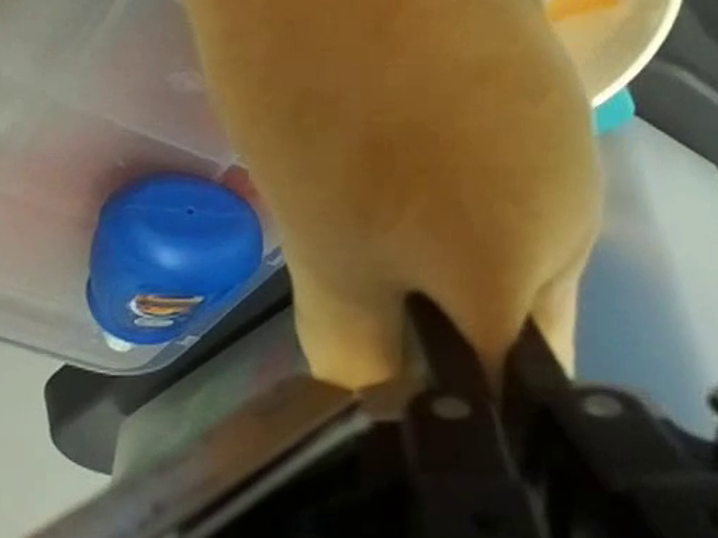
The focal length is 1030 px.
Measured point to point, the surface at (350,402) and the surface at (110,34) are 29.1 cm apart.
Measured from the camera, the closer of the surface at (346,41) and the surface at (350,402) is the surface at (350,402).
Seen from the camera, the surface at (354,445) lies at a depth of 12.2 cm.
In this image, the surface at (13,506) is behind the surface at (110,247) by roughly 90.3 cm.
The scene depth at the surface at (381,176) is 15.8 cm.
